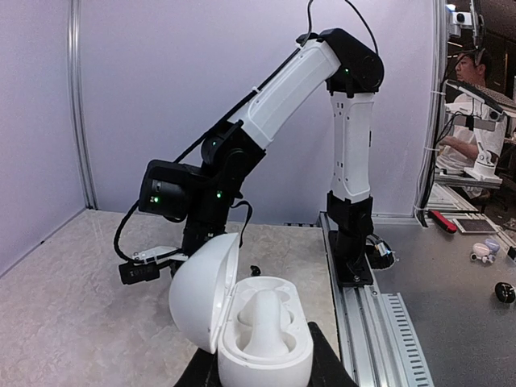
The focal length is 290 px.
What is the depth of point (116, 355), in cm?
33.4
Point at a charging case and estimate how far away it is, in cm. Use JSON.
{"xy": [250, 320], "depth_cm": 7.4}
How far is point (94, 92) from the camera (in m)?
0.716
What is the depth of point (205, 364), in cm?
6.8
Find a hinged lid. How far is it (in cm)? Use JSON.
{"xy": [203, 282], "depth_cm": 7.7}
